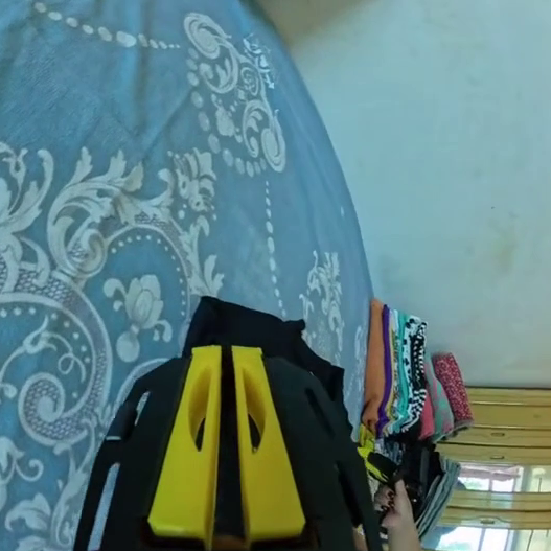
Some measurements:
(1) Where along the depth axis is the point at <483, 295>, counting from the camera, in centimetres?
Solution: Approximately 144.1 cm.
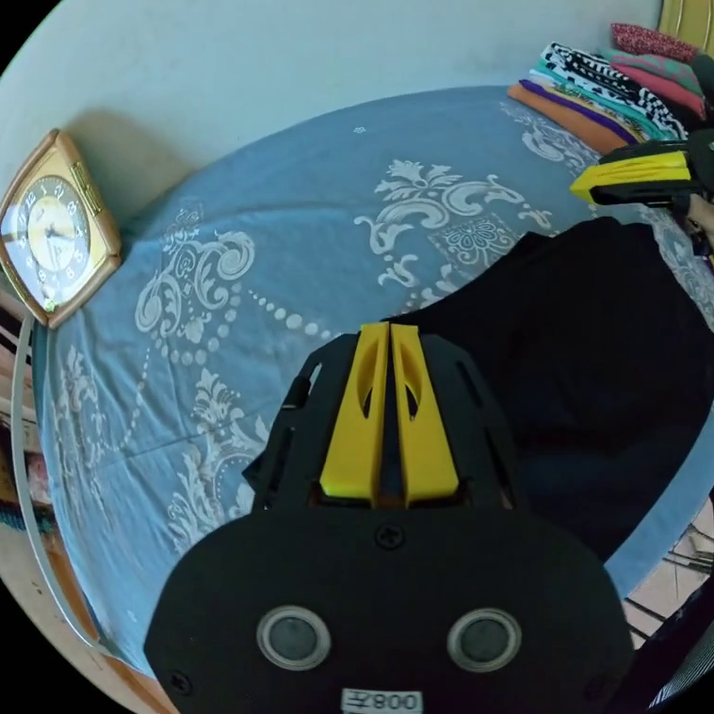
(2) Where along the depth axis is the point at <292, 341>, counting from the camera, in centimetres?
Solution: Approximately 41.6 cm.
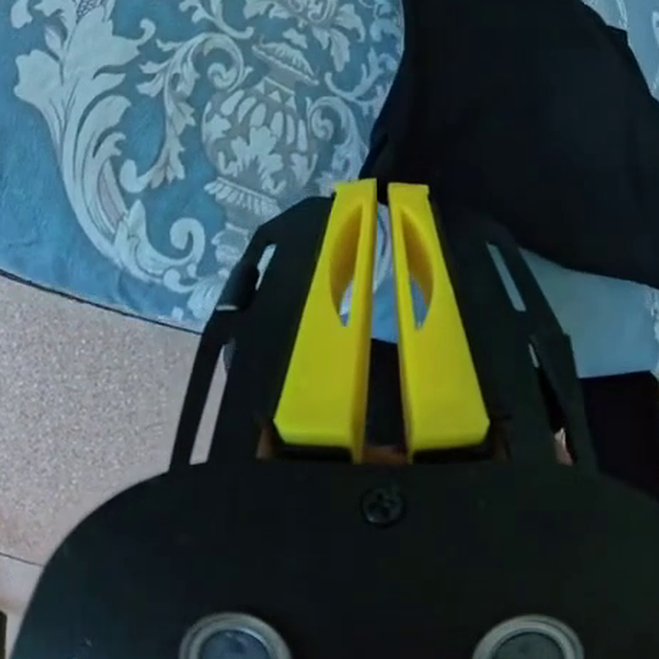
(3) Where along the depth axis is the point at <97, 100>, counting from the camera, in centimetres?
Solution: Approximately 23.1 cm.
